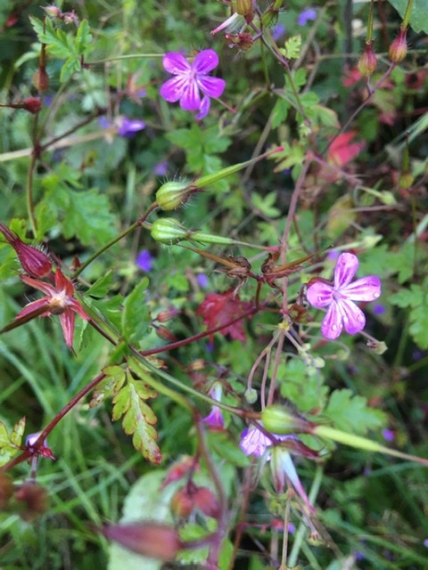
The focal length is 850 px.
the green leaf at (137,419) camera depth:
16 centimetres
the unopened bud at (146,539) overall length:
1 centimetre
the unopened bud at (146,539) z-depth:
12 centimetres
